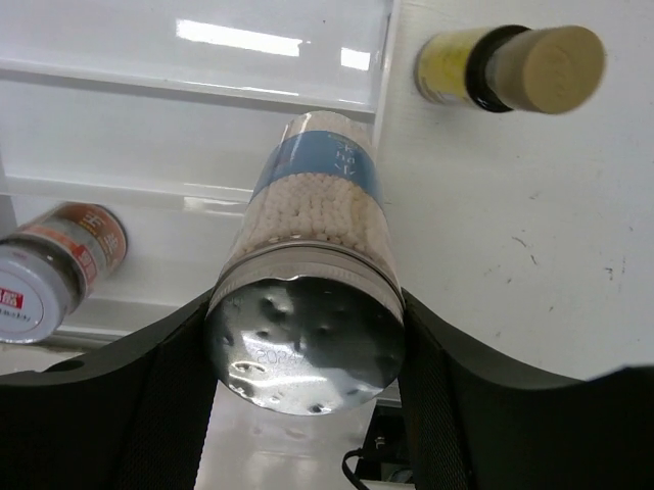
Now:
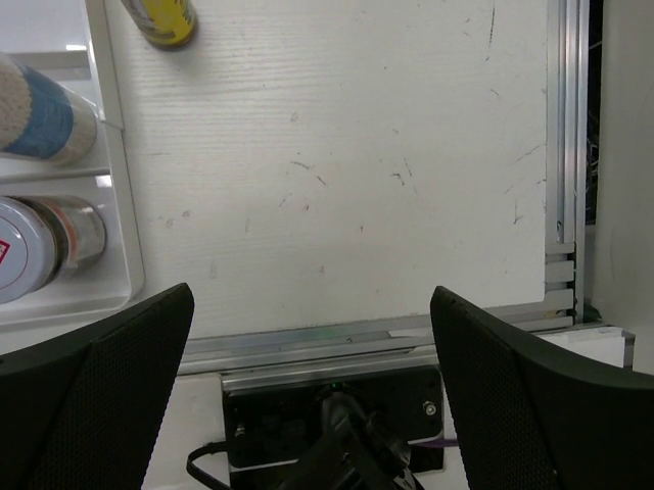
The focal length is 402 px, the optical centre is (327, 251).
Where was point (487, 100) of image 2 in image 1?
out of view
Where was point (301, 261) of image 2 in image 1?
[483, 324]
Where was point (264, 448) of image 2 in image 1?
[392, 452]
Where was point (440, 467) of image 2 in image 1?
out of view
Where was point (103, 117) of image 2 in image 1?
hidden
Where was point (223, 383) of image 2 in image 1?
[377, 401]
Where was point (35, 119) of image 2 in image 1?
hidden
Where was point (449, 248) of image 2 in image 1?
[624, 342]
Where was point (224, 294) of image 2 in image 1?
hidden
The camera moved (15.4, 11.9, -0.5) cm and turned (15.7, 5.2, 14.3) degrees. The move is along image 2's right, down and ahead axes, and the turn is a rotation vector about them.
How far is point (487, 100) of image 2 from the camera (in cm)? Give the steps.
In image 1: out of view, so can't triangulate
Estimated depth ≈ 35.4 cm
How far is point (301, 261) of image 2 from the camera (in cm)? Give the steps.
In image 1: (483, 324)
Lens distortion: small
Without the rotation = (483, 324) rotated by (-15.7, -5.2, -14.3) degrees = (480, 401)
Parallax in x = 480 − 301 = 179 px
Pixels from centre = 480 − 327 = 153 px
Depth = (focal length × move right − pixels from centre × move ahead) ÷ parallax = (402 × 15.4 − 153 × (-0.5)) ÷ 179 = (6190.8 − (-76.5)) ÷ 179 = 6267.3 ÷ 179 = 35.0 cm
